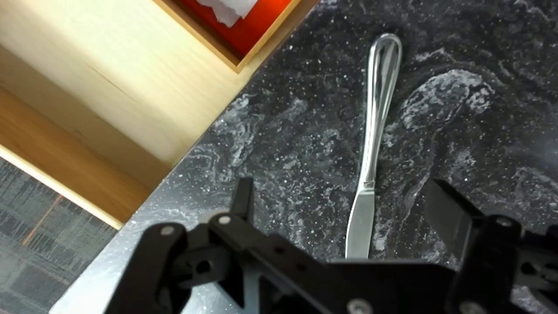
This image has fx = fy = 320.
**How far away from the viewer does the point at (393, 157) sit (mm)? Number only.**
247

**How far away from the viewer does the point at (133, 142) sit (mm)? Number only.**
395

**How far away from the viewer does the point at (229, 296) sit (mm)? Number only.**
110

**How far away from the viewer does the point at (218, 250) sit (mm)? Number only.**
111

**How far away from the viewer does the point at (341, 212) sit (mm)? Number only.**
264

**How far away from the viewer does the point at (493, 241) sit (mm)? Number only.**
97

